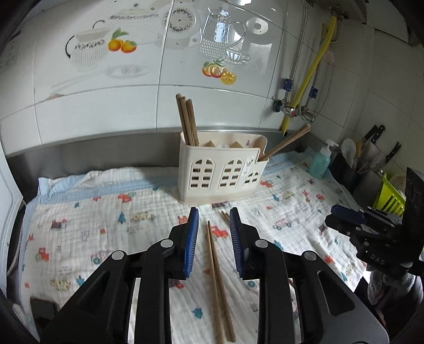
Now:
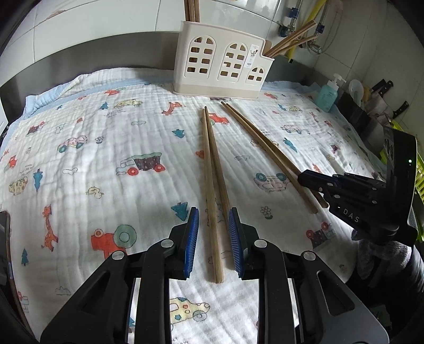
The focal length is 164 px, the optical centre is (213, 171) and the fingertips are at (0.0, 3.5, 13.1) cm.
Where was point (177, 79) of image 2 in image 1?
[182, 192]
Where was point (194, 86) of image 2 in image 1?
[198, 197]
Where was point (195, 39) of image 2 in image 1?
[195, 161]
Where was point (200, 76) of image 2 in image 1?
[202, 189]
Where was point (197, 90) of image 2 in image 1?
[200, 199]
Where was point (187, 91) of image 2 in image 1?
[191, 200]
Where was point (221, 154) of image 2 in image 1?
[222, 269]
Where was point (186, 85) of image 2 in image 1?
[191, 197]
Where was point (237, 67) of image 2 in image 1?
[234, 178]
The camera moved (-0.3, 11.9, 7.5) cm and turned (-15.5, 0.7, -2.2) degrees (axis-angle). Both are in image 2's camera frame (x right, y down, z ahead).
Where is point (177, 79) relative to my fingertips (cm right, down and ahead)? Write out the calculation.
In image 1: (182, 192)
Lens distortion: too large to triangulate
Depth: about 26.2 cm
Right of the camera: about -6.7 cm
Down from the camera: about -16.8 cm
Offset = (right, down, depth) - fingertips = (-6.7, -16.8, 26.2) - (0.0, 3.5, 13.1) = (-6.7, -20.3, 13.1) cm
Between the fingers? no
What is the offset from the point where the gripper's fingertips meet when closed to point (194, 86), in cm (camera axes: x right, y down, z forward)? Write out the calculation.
In image 1: (198, 197)
Lens distortion: too large to triangulate
Depth: about 27.4 cm
Right of the camera: about -3.5 cm
Down from the camera: about -15.9 cm
Offset = (right, down, depth) - fingertips = (-3.5, -15.9, 27.4) - (0.0, 3.5, 13.1) = (-3.5, -19.4, 14.3) cm
Between the fingers? no
